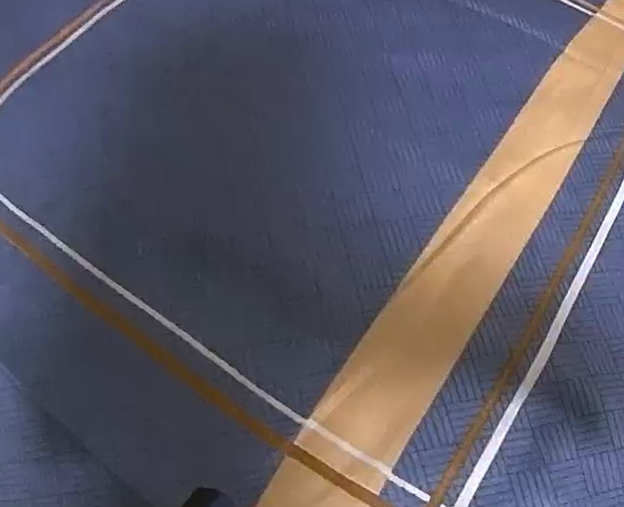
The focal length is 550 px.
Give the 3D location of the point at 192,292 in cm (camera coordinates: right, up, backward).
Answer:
(-3.5, -1.1, -15.8)

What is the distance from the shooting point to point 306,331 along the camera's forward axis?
0.491 feet

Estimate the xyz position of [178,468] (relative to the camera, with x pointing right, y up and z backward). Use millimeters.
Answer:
(-37, -54, -134)

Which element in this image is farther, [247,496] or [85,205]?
[85,205]

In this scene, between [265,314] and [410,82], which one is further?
[410,82]

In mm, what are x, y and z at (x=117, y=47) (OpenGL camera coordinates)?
(-88, 89, -216)

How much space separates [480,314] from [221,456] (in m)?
0.082

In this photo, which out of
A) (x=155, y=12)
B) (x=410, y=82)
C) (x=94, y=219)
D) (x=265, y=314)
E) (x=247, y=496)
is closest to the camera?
(x=247, y=496)

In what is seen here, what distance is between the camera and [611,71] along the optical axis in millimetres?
197

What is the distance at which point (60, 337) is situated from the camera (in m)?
0.154

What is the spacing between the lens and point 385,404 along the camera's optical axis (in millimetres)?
138

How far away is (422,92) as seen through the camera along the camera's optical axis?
191mm

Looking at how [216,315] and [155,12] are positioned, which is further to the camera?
[155,12]

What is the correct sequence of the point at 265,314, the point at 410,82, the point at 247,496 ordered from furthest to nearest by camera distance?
the point at 410,82, the point at 265,314, the point at 247,496

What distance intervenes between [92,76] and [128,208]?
76 millimetres

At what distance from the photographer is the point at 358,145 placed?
0.590 feet

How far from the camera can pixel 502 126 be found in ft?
0.596

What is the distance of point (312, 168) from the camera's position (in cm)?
17.6

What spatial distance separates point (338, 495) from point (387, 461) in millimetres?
16

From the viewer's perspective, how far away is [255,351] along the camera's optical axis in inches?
5.82

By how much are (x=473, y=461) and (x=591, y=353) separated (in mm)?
48

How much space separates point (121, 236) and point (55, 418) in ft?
0.193

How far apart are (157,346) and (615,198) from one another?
0.506 feet
